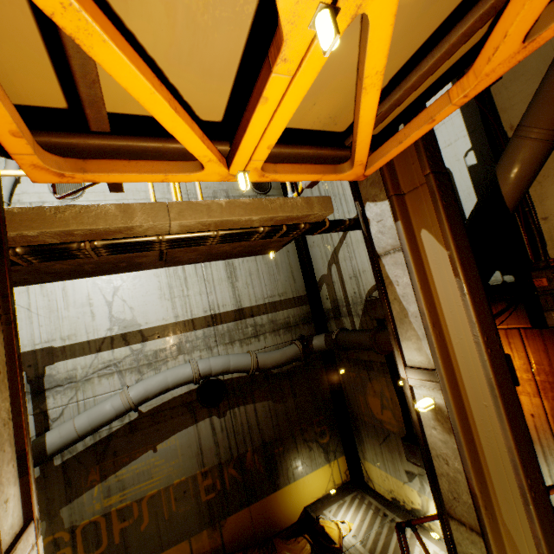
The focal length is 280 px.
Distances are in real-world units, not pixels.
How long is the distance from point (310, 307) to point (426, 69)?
27.7ft

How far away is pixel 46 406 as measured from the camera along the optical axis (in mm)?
6480

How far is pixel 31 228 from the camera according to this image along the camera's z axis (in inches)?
89.2

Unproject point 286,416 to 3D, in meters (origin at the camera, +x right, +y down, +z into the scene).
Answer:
(0.28, 4.37, 8.66)

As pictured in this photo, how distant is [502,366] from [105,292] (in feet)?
27.0

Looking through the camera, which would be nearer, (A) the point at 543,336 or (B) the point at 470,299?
(B) the point at 470,299

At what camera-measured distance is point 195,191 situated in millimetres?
8922

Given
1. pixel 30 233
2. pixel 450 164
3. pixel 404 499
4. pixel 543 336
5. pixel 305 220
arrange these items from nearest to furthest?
pixel 30 233 → pixel 305 220 → pixel 543 336 → pixel 450 164 → pixel 404 499

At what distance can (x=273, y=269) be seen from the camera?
31.1 feet

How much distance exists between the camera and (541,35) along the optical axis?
1329 millimetres

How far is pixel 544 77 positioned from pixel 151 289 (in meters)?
8.63

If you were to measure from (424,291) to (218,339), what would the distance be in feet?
21.9

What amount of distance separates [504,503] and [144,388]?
249 inches

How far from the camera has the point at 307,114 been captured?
2064 millimetres

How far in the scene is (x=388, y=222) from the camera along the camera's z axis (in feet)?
10.6

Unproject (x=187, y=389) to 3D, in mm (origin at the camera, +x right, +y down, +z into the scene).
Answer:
(-2495, 3146, 7715)

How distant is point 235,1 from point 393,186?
2.17m

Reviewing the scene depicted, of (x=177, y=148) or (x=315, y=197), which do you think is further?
(x=315, y=197)

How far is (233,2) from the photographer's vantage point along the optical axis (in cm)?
122

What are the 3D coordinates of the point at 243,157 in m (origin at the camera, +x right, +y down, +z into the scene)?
(-0.21, -0.77, 1.78)

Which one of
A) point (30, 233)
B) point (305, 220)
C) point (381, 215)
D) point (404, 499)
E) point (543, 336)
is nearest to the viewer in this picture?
point (30, 233)

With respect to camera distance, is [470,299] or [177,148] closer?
[177,148]

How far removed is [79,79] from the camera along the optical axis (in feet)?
3.93
